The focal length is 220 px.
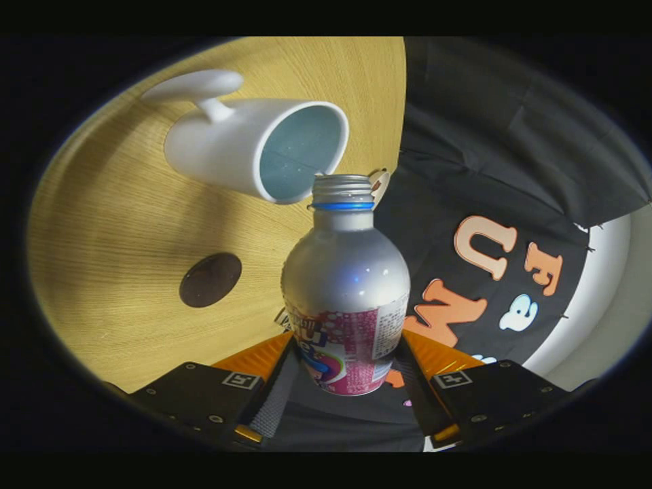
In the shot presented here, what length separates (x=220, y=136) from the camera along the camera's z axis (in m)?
0.079

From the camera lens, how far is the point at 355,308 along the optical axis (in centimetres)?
8.7

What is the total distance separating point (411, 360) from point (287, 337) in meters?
0.077

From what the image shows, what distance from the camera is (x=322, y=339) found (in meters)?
0.096

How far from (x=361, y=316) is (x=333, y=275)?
24mm

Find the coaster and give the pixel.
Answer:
(210, 279)

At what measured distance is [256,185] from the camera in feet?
0.271

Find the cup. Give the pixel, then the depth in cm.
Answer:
(255,146), 7.2 cm

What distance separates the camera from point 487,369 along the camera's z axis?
61 millimetres

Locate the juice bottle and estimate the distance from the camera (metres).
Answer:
(346, 293), 0.086 metres

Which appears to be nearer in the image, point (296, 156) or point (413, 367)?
point (413, 367)

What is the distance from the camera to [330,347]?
0.097 meters

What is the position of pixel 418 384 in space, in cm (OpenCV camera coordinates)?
(4.1, 7.4, 7.4)

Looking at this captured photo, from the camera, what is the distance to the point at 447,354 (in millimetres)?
89

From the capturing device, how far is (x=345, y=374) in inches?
4.03

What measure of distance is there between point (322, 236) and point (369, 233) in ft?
0.070

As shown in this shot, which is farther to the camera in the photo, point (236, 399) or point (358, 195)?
point (358, 195)

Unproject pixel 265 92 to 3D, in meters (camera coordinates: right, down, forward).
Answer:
(-0.053, -0.142, 0.130)

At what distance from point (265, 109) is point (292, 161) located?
0.186 feet

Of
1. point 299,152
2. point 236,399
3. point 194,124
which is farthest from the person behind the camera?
point 299,152
